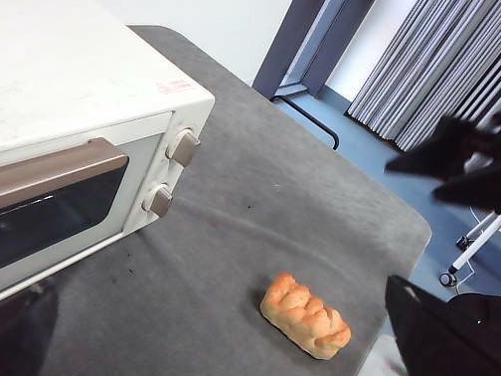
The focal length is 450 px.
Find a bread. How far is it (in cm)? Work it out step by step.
Location: (305, 316)
Opposite edges: (267, 289), (342, 348)
Span in pixels = √((342 − 267)² + (348 − 289)²) = 95 px
True span ≈ 10.4 cm
Distance = focal length × true span / span in pixels = 450 × 10.4 / 95 = 49.3 cm
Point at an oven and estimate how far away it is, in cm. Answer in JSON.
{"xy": [27, 112], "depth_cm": 29.9}
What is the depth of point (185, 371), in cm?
44.1
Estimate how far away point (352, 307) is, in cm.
62.4
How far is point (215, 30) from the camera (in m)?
1.33
